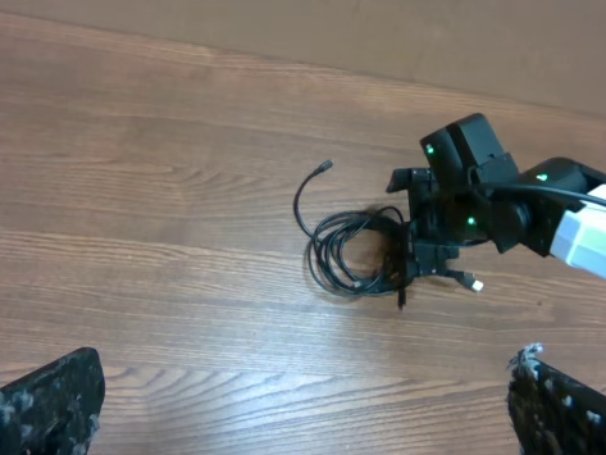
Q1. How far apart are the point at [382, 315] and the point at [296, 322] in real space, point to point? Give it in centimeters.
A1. 12.3

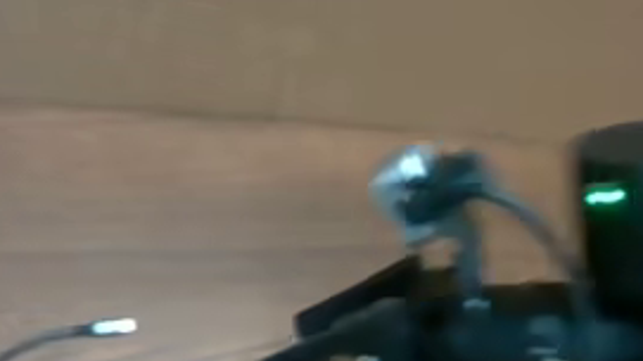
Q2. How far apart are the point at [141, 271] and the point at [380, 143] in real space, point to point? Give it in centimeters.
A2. 31.9

